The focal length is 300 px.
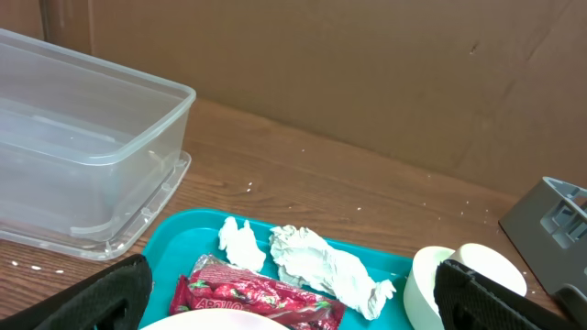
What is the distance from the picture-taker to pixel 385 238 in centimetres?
39.3

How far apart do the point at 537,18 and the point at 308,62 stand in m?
0.382

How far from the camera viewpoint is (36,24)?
529 millimetres

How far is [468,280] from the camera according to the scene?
0.079 metres

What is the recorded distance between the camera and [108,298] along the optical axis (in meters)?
0.074

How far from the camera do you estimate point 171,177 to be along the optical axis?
368mm

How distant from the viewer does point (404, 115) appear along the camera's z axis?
587 millimetres

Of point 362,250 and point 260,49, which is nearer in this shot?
point 362,250

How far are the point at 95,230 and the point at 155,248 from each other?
5.1 cm

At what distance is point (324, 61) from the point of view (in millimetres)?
549

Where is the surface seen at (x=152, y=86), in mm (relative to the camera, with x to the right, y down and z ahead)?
(-169, -94, 353)

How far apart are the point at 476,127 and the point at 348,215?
0.366m

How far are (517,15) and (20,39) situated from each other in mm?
700

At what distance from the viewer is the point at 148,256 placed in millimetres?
254

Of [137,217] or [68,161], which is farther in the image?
[137,217]

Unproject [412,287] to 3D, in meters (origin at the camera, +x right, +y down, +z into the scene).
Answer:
(0.110, 0.114, 0.278)

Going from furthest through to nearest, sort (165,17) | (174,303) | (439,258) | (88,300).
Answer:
1. (165,17)
2. (439,258)
3. (174,303)
4. (88,300)

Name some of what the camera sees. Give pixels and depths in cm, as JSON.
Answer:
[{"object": "tissue", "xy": [320, 266], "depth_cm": 29.2}, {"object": "wrapper", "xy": [261, 295], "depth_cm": 22.8}]
